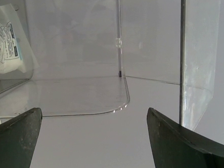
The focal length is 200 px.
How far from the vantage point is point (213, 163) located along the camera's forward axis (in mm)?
62

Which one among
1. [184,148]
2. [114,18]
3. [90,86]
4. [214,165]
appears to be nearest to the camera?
[214,165]

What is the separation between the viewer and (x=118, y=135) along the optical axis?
549 millimetres

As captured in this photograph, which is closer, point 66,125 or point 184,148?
point 184,148

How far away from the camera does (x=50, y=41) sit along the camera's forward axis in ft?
1.08

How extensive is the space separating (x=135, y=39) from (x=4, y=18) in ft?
0.68

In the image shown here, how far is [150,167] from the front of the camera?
22.50 inches

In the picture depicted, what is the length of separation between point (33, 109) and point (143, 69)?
0.24m

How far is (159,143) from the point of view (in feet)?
0.39

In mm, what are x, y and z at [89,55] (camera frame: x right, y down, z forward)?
(-37, -47, 331)

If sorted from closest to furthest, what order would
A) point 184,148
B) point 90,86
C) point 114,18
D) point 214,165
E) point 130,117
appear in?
point 214,165 → point 184,148 → point 90,86 → point 114,18 → point 130,117

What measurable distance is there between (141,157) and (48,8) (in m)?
0.46

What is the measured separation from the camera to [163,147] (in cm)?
11.0

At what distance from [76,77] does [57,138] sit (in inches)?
11.17

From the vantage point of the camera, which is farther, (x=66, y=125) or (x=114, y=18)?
(x=66, y=125)

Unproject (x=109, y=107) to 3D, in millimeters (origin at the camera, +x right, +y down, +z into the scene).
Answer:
(-3, 24, 206)

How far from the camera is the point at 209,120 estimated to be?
42.9cm

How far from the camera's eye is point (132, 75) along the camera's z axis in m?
0.34

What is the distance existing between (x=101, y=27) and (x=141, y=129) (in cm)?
32.5

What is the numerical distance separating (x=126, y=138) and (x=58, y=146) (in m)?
0.20

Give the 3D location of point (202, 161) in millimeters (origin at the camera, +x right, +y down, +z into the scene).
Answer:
(31, 27, 69)

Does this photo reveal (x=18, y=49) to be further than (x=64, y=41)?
No

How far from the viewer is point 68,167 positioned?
1.902ft
